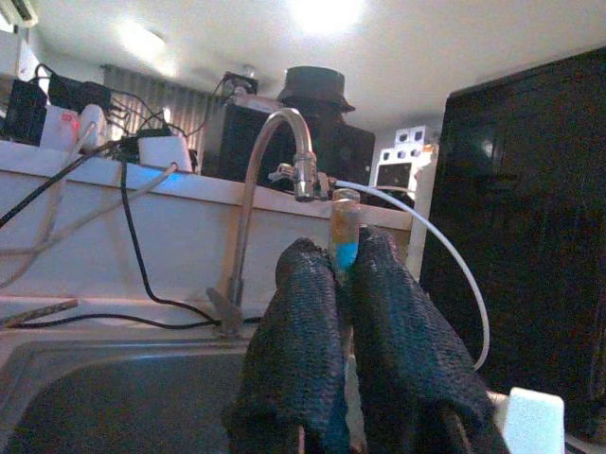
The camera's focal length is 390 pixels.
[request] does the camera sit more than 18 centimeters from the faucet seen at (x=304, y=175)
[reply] Yes.
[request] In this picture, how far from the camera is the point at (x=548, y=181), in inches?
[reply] Its depth is about 18.6 inches.
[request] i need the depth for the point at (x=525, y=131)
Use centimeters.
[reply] Maybe 50.6 centimeters.
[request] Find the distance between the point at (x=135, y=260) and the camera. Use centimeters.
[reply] 54.1 centimeters or so.
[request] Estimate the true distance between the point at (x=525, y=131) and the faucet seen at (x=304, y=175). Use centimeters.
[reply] 32.0 centimeters
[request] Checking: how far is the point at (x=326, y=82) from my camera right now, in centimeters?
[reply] I'd estimate 77.5 centimeters.
